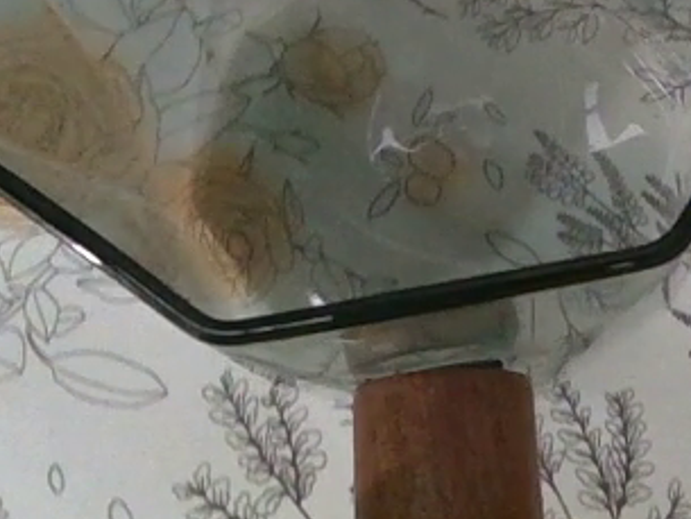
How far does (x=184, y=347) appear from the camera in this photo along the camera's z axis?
0.524 ft

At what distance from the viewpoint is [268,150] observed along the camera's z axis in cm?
16.8

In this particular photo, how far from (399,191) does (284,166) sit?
0.072 ft

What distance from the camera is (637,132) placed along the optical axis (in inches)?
6.50

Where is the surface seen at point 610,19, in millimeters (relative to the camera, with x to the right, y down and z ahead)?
(53, -48, 171)

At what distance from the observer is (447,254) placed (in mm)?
161

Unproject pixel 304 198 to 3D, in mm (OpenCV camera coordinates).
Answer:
(-7, -11, 165)

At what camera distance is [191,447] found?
15.6 centimetres

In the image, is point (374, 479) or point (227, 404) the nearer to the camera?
point (374, 479)

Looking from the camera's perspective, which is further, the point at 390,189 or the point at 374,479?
the point at 390,189

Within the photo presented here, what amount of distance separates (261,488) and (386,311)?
9.1 cm

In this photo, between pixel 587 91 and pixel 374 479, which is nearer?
pixel 374 479

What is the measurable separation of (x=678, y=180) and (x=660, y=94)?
0.059 ft

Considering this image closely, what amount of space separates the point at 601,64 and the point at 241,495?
0.104 meters

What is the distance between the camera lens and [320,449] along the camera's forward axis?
15.4cm

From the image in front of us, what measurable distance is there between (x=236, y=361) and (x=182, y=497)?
2.4 centimetres

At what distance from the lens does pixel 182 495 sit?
0.505ft

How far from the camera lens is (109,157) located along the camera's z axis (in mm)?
167

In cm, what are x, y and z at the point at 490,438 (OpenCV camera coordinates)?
(1.3, 1.6, 7.7)

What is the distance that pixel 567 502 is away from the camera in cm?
15.0

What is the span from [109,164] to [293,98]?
36 millimetres
